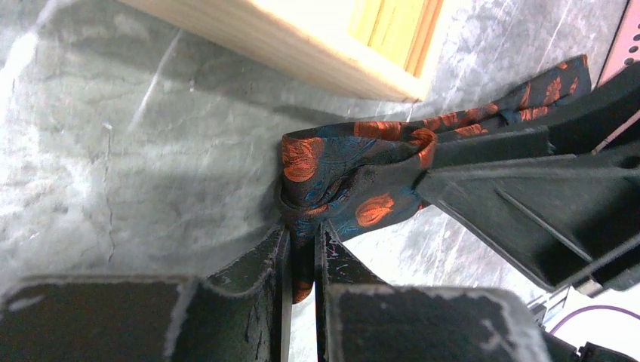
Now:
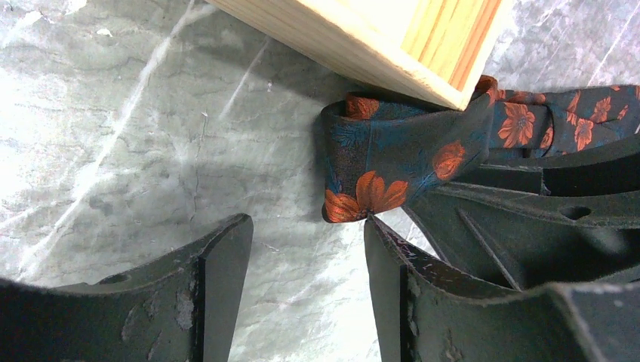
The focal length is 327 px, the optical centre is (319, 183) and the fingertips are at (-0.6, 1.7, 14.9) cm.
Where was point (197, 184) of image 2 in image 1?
[111, 215]
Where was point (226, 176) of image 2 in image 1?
[150, 200]
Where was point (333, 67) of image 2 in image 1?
[265, 60]
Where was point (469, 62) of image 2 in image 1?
[423, 44]
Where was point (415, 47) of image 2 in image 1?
[362, 33]
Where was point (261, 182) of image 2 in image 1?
[198, 202]
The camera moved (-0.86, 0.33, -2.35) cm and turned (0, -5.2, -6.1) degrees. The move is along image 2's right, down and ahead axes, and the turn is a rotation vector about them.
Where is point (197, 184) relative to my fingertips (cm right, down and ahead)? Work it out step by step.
In image 1: (111, 215)
Lens distortion: small
Corrected for the turn = (111, 215) rotated by (0, 5.2, 6.1) degrees = (148, 194)
Parallax in x = 148 - 197 = -49 px
Pixels from centre = 148 - 319 = -171 px
Depth = (focal length * move right - pixels from centre * move ahead) / parallax = (327 * (-0.86) - (-171) * (-2.35)) / (-49) = (-281.22 - 401.85) / (-49) = -683.07 / (-49) = 13.9 cm
Right of the camera = (x - centre x) * depth / focal length = (197 - 319) * 13.9 / 327 = -5.2 cm
Down from the camera = (y - centre y) * depth / focal length = (184 - 183) * 13.9 / 327 = 0.0 cm
From the fingertips = (right, down, depth) - fingertips = (-5.2, 0.0, 13.9) - (-0.6, 1.7, 14.9) = (-4.6, -1.7, -1.0) cm
Would the fingertips close on that exact spot? no
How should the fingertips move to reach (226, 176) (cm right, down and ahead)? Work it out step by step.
In image 1: (150, 200)
Lens distortion: small
Corrected for the turn = (150, 200) rotated by (0, 5.2, 6.1) degrees = (185, 184)
Parallax in x = 185 - 226 = -41 px
Pixels from centre = 185 - 319 = -134 px
Depth = (focal length * move right - pixels from centre * move ahead) / parallax = (327 * (-0.86) - (-134) * (-2.35)) / (-41) = (-281.22 - 314.9) / (-41) = -596.12 / (-41) = 14.5 cm
Right of the camera = (x - centre x) * depth / focal length = (226 - 319) * 14.5 / 327 = -4.1 cm
Down from the camera = (y - centre y) * depth / focal length = (176 - 183) * 14.5 / 327 = -0.3 cm
From the fingertips = (right, down, depth) - fingertips = (-4.1, -0.3, 14.5) - (-0.6, 1.7, 14.9) = (-3.5, -2.0, -0.4) cm
Would the fingertips close on that exact spot? maybe
